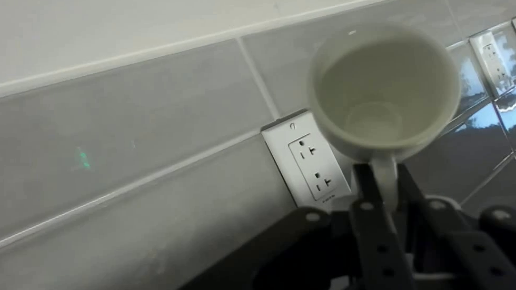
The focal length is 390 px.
width across the white tea cup	6.2 centimeters
depth of the white tea cup	15.4 centimeters
